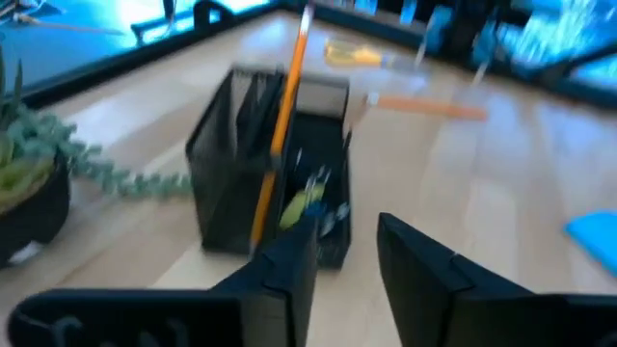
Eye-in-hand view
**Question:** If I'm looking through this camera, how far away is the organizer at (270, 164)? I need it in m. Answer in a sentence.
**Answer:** The organizer at (270, 164) sits about 0.177 meters away.

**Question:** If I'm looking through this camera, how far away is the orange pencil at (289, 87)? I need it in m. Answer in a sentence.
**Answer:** The orange pencil at (289, 87) sits about 0.218 meters away.

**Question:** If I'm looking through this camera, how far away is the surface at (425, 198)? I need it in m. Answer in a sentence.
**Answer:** The surface at (425, 198) sits about 0.304 meters away.

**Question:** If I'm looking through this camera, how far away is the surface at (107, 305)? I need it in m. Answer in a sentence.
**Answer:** The surface at (107, 305) sits about 0.035 meters away.

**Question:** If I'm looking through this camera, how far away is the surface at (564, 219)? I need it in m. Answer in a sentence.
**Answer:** The surface at (564, 219) sits about 0.308 meters away.

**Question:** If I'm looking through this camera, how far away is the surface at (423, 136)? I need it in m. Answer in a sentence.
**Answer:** The surface at (423, 136) sits about 0.383 meters away.

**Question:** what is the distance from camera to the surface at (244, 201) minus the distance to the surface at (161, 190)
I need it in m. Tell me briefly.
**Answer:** Close to -0.063 meters.

